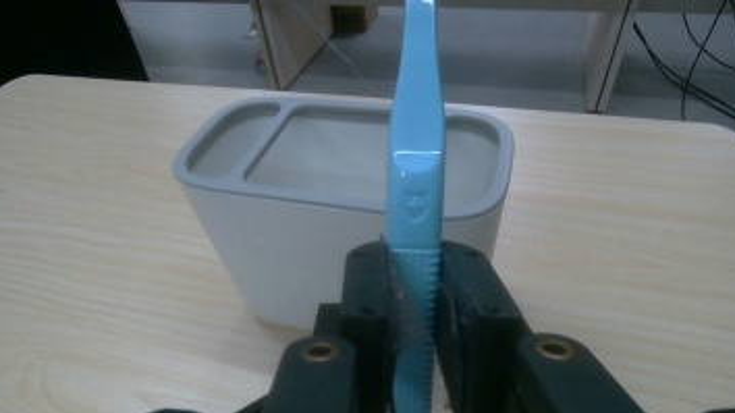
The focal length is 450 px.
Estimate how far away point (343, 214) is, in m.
0.177
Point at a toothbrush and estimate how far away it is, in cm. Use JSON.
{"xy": [416, 171], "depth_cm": 8.8}
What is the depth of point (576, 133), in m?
0.381
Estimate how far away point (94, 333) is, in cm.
28.9
